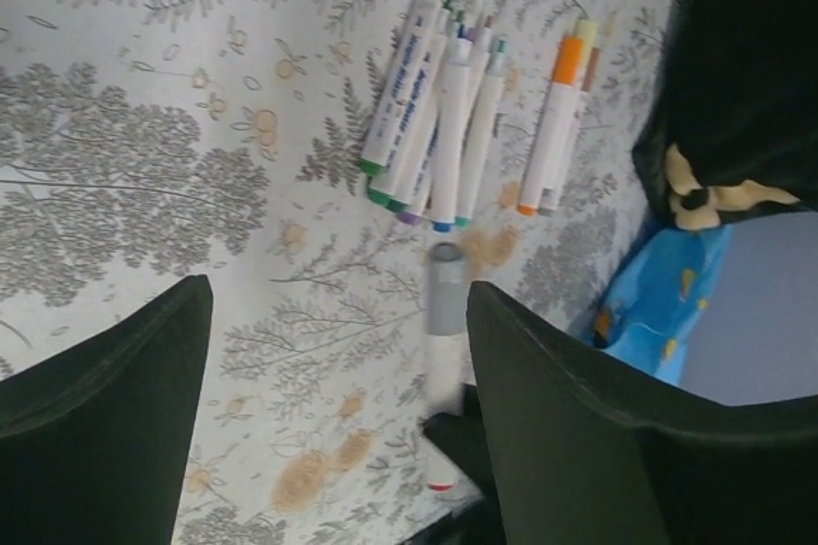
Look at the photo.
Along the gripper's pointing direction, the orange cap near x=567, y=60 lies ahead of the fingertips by 25 centimetres.
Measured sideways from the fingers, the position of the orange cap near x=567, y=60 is 14 centimetres to the right.
